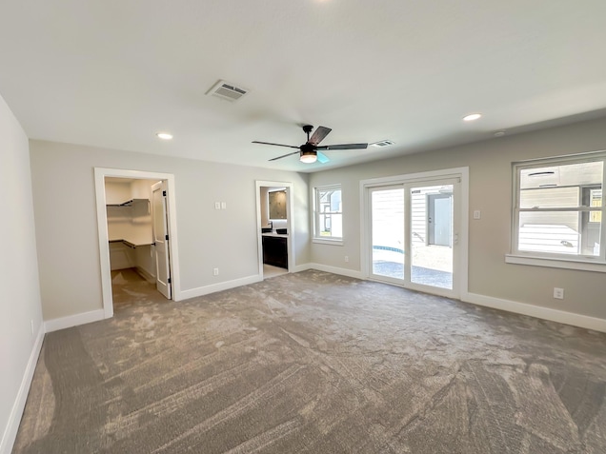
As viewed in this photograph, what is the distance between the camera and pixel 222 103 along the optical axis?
226 cm

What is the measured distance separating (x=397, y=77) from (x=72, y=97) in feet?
8.40

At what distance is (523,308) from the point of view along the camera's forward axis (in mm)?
3444

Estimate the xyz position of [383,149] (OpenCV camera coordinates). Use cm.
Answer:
(126, -121, 406)

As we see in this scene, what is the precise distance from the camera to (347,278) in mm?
5397

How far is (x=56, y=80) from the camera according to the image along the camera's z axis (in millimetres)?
1812

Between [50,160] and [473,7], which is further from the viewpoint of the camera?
[50,160]

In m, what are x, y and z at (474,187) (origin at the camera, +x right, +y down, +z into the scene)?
(2.51, -0.57, 3.78)

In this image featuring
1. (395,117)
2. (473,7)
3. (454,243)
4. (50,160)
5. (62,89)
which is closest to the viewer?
(473,7)

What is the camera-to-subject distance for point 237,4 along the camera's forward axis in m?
1.22

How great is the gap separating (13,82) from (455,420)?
3.81 meters

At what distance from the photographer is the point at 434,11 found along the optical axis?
1.29 m

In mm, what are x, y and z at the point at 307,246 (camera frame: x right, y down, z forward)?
(104, 461, 6321)

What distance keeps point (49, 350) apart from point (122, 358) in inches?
36.5

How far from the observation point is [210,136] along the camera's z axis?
3.19 meters

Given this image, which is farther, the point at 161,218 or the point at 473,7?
the point at 161,218

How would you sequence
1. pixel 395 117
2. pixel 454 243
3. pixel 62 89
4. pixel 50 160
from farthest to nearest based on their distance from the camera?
pixel 454 243 > pixel 50 160 > pixel 395 117 > pixel 62 89

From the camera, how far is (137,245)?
17.1 feet

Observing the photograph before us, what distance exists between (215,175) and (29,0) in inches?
139

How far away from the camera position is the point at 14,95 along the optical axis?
2001 millimetres

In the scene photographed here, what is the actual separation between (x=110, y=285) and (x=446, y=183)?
5.23 metres

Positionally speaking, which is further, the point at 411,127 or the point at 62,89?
the point at 411,127

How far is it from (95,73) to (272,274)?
461 centimetres
